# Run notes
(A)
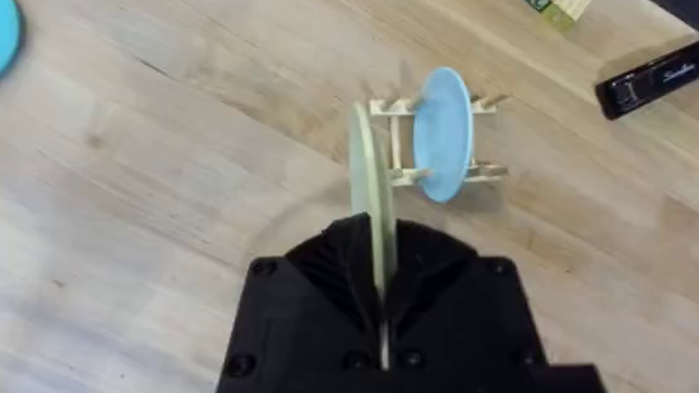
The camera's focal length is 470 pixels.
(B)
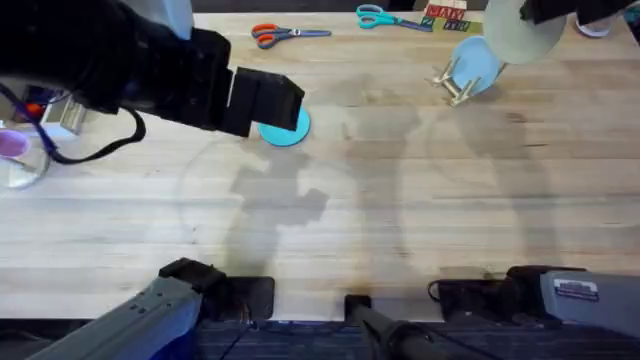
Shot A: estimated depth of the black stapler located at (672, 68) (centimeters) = 42.4
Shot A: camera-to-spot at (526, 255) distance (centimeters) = 47.5
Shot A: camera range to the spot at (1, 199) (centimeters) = 42.7
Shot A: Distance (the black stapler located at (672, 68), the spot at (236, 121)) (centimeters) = 41.6
